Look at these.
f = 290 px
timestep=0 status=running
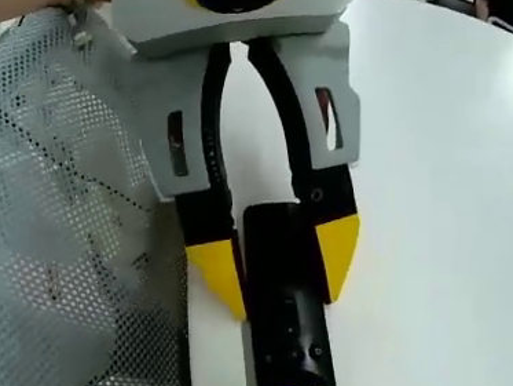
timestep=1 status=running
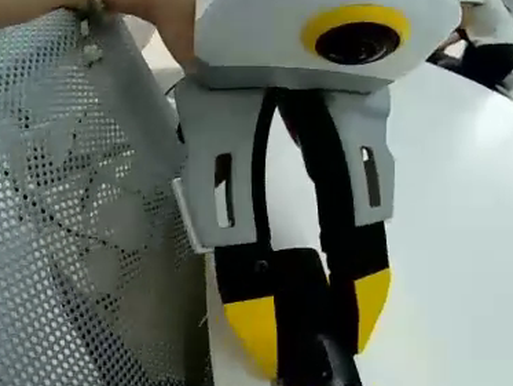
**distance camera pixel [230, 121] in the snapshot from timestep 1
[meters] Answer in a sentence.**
The distance from the camera to pixel [230, 121] in the snapshot from timestep 1 is 0.104 metres.

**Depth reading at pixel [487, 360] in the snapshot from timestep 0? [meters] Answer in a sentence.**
The photo places pixel [487, 360] in the snapshot from timestep 0 at a depth of 0.106 metres.

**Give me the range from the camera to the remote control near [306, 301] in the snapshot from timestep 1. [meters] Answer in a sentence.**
The distance between the lens and the remote control near [306, 301] in the snapshot from timestep 1 is 0.142 metres.

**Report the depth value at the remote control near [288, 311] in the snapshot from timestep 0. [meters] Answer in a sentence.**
Seen from the camera, the remote control near [288, 311] in the snapshot from timestep 0 lies at a depth of 0.126 metres.

